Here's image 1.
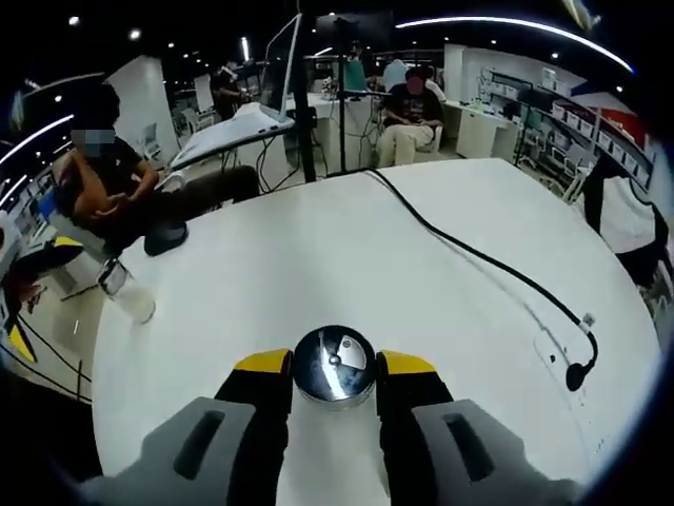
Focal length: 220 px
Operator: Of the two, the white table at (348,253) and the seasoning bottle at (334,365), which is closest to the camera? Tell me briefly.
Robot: The seasoning bottle is closer to the camera.
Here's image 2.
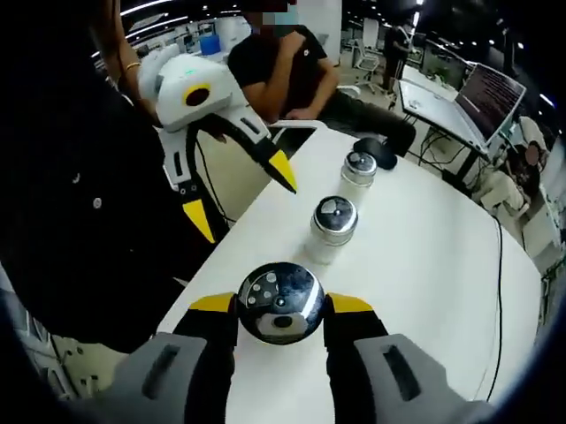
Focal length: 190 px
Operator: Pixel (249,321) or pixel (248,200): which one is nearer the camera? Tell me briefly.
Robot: pixel (249,321)
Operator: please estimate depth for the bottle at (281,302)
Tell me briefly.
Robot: 10.1 centimeters or so.
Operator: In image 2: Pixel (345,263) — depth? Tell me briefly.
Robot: Roughly 23.1 centimeters.
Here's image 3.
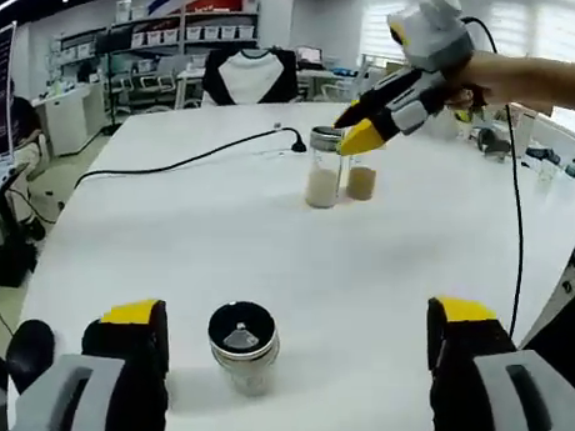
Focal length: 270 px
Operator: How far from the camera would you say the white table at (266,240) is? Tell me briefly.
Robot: Somewhere near 35.7 centimeters.
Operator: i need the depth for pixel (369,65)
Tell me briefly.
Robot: Its depth is about 245.9 centimeters.
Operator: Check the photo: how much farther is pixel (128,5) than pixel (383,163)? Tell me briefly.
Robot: 232.7 centimeters more distance.
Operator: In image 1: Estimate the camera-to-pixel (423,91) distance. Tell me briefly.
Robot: That's 143.9 centimeters.
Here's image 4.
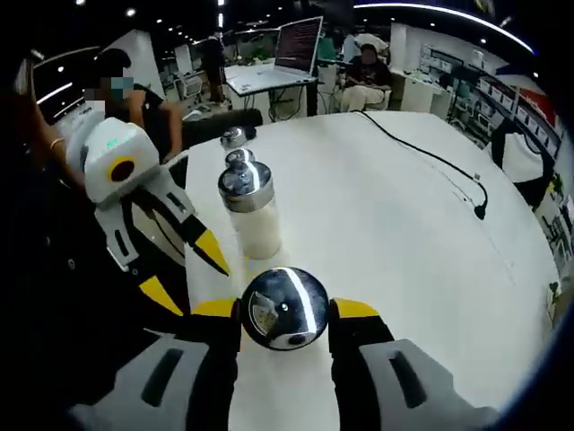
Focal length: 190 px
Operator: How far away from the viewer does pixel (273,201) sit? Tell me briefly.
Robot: Its depth is about 19.4 centimeters.
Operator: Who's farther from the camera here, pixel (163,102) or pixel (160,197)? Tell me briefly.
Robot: Pixel (163,102) sits farther back.
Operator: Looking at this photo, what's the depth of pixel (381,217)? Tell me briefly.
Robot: Estimated at 28.4 centimeters.
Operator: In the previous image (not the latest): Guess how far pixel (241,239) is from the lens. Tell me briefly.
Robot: About 35.7 centimeters.
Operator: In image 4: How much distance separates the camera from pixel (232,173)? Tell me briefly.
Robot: Its depth is about 18.0 centimeters.
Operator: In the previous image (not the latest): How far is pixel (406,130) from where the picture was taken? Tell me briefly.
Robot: 24.4 centimeters from the camera.
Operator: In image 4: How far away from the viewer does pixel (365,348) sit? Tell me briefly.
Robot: Close to 5.1 centimeters.
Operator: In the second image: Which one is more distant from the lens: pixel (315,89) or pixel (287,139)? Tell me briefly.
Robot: Pixel (287,139), it's more distant.
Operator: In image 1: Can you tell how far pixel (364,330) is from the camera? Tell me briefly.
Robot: Looks like 20.7 centimeters.
